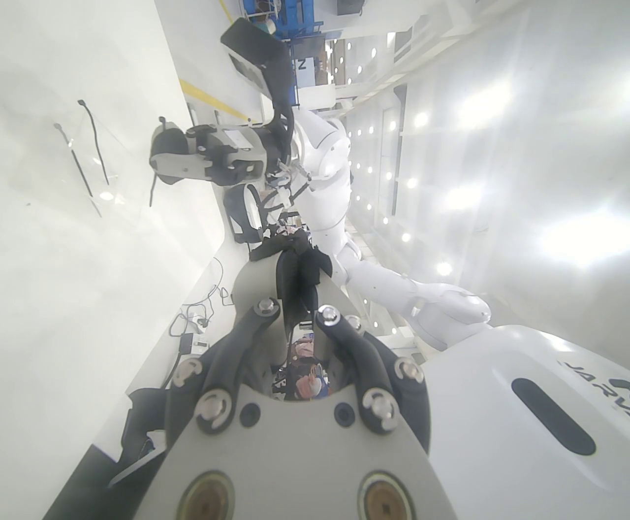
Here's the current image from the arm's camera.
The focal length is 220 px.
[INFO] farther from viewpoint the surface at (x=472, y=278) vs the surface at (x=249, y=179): the surface at (x=472, y=278)
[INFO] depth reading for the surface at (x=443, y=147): 4.46 m
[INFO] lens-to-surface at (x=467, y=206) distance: 4.26 m
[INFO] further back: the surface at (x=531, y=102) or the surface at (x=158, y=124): the surface at (x=531, y=102)
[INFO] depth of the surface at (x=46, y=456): 0.20 m
